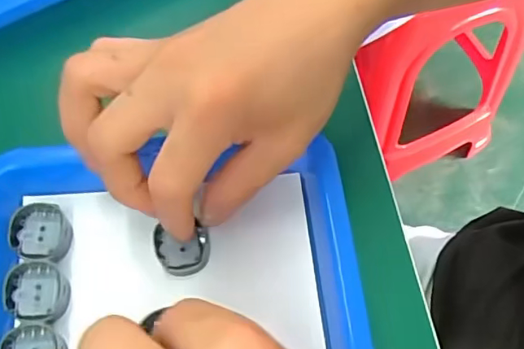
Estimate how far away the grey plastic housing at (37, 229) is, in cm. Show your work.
Edge pixels: (8, 233), (73, 233)
Real size: about 3.1 cm
Size in the image = 73 - 8 = 65 px
Focal length: about 530 px
Depth = focal length * real size / size in the image = 530 * 3.1 / 65 = 25.3 cm
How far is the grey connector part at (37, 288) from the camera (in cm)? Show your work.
Edge pixels: (3, 292), (70, 292)
Real size: about 3.1 cm
Size in the image = 70 - 3 = 67 px
Depth = focal length * real size / size in the image = 530 * 3.1 / 67 = 24.5 cm
